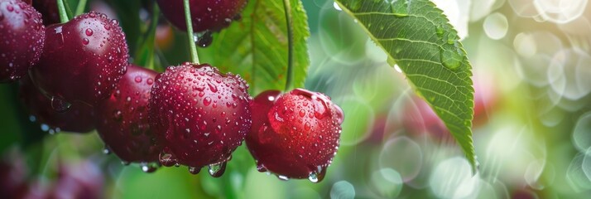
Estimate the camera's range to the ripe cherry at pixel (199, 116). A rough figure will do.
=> Approx. 24 cm.
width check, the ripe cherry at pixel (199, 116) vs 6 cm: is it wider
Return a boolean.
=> False
